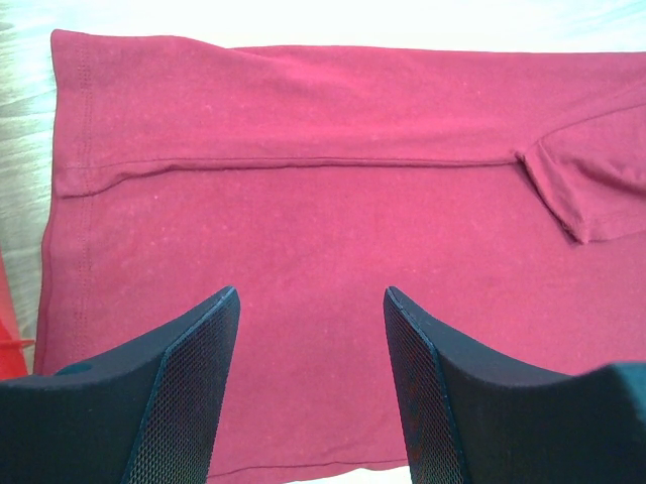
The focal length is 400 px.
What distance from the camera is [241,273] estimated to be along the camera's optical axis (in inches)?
12.09

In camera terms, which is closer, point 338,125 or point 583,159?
point 338,125

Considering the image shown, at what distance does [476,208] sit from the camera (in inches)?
14.09

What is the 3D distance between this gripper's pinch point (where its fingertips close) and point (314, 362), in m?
0.170

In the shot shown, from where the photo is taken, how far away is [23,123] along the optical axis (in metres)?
0.300

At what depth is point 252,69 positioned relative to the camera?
0.346m

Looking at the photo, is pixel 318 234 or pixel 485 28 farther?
pixel 485 28

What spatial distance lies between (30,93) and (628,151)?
55.4 centimetres

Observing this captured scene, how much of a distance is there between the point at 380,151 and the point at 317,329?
16.4cm

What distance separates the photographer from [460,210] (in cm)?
35.4

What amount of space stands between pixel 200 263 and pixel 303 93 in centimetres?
17.5

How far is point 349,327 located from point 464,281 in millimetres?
110

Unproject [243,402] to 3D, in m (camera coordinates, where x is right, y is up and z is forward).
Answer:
(-0.060, -0.114, 0.288)

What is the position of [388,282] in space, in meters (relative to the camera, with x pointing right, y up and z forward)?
(0.052, -0.030, 0.329)

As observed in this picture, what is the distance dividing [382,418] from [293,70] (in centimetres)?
30.6

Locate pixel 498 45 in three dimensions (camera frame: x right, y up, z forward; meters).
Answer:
(0.179, 0.209, 0.406)

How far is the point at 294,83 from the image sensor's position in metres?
0.351

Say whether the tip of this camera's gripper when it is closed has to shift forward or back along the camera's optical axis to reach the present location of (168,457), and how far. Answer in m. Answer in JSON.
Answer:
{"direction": "back", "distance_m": 0.065}

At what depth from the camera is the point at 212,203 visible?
31.4cm

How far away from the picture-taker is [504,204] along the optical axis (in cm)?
36.4

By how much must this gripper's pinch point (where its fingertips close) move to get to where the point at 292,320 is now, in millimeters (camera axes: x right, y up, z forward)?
(-20, -38, 158)

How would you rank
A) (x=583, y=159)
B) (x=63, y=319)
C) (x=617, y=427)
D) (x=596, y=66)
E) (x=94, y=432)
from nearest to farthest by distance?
1. (x=617, y=427)
2. (x=94, y=432)
3. (x=63, y=319)
4. (x=583, y=159)
5. (x=596, y=66)

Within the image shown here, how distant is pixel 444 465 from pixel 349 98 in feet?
1.094

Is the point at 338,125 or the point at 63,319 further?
the point at 338,125

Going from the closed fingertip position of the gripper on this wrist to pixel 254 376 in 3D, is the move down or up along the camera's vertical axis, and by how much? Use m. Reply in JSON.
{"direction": "down", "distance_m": 0.078}

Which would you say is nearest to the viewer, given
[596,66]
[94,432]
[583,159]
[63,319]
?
[94,432]

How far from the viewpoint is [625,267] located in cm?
37.8
